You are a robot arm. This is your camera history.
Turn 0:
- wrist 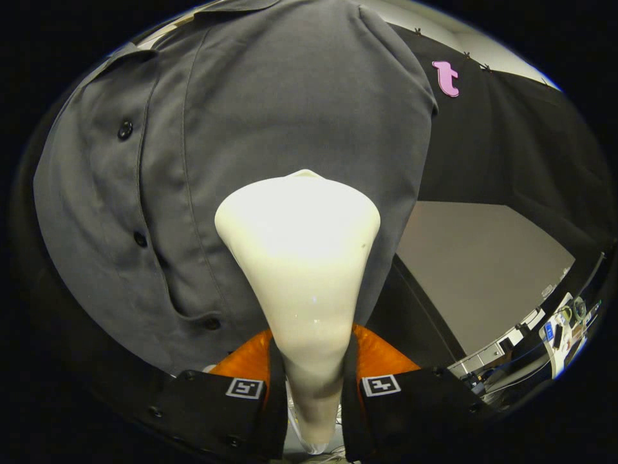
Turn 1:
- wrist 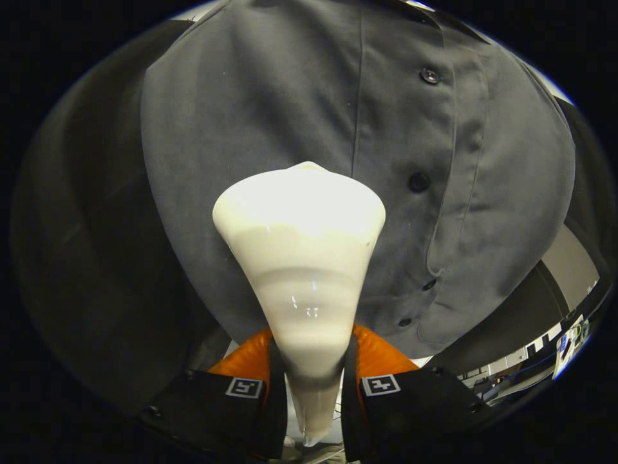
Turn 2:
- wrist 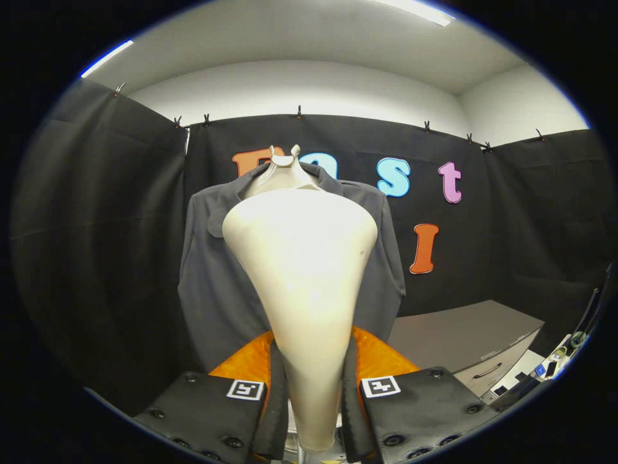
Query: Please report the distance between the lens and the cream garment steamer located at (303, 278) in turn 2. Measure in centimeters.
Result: 10.2 cm.
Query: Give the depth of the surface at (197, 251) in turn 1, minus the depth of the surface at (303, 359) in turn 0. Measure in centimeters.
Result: 9.0 cm.
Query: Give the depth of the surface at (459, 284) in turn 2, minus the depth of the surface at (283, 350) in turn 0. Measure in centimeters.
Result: 97.4 cm.
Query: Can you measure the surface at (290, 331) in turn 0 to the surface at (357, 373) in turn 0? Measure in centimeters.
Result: 4.4 cm.
